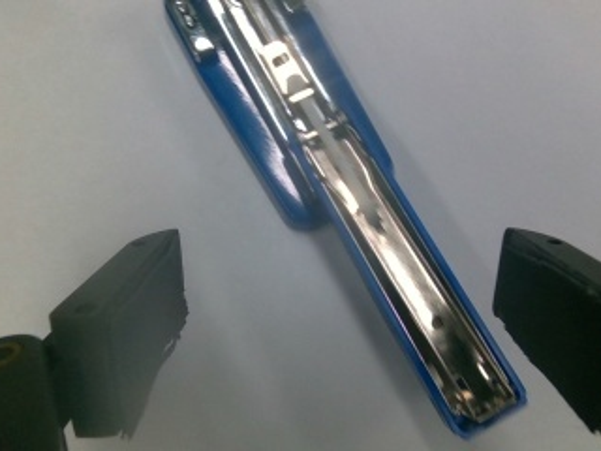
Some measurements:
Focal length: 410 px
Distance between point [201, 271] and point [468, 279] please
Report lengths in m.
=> About 0.105 m.
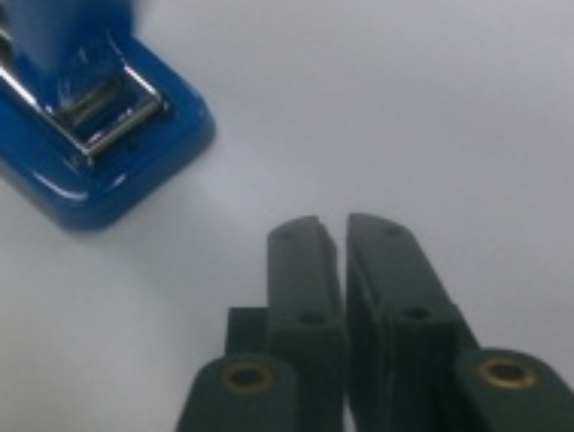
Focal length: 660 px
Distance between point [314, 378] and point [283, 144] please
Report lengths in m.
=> About 0.108 m.
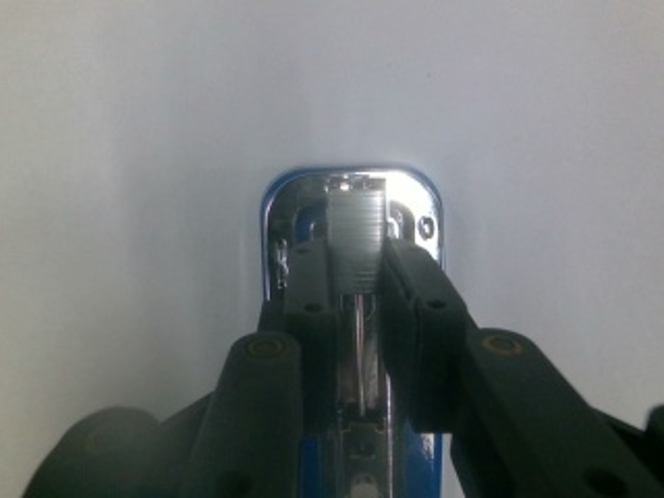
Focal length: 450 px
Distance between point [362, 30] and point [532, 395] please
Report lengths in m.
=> About 0.129 m.
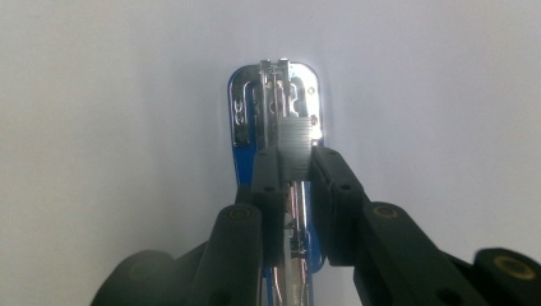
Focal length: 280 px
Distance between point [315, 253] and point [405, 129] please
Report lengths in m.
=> About 0.099 m.
